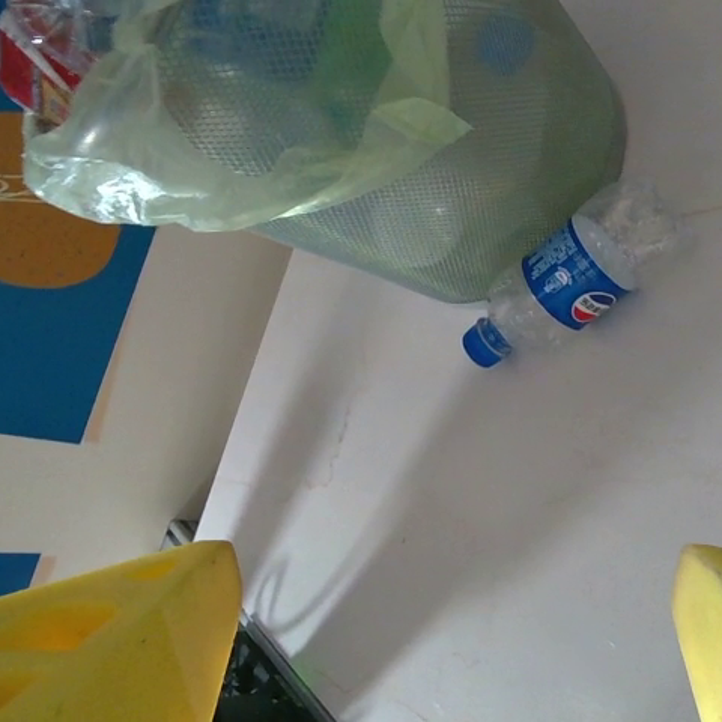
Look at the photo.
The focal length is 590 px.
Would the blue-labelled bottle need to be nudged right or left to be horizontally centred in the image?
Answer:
left
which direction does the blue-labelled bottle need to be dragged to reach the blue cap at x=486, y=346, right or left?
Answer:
left
